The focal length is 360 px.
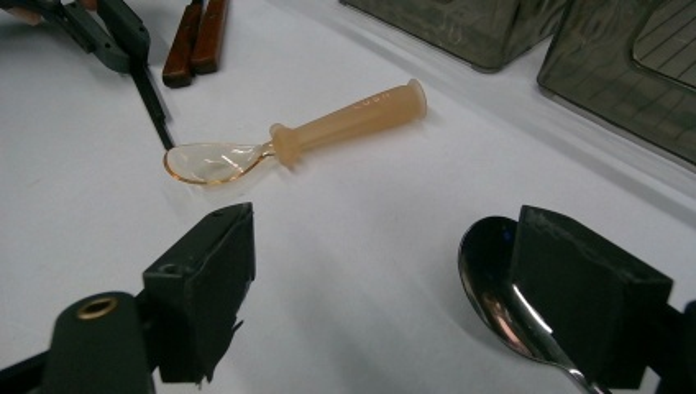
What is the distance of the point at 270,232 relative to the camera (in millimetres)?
154

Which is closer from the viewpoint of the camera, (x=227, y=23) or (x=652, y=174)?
(x=652, y=174)

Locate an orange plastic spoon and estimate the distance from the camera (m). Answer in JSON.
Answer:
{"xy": [329, 130], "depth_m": 0.177}

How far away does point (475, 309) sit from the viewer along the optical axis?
0.117 meters

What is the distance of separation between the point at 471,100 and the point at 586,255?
0.144 metres

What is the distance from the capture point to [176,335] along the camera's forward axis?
6.1cm

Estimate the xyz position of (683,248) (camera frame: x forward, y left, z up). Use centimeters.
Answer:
(13.3, -12.6, -1.9)

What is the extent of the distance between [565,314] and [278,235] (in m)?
0.109

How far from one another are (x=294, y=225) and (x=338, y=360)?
0.059 meters

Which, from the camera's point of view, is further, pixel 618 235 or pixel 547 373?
pixel 618 235

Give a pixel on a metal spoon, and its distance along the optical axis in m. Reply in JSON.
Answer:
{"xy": [489, 284], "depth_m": 0.115}

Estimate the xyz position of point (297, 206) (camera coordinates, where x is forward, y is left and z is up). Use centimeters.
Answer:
(16.2, 2.2, -0.4)

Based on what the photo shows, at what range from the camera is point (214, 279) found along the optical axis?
0.068m

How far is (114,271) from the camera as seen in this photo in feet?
0.487

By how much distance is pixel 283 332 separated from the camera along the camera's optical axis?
128mm

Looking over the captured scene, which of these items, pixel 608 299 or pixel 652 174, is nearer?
pixel 608 299

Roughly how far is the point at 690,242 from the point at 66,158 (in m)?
0.293

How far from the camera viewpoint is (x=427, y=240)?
14.6 centimetres

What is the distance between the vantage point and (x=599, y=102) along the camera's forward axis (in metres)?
0.172
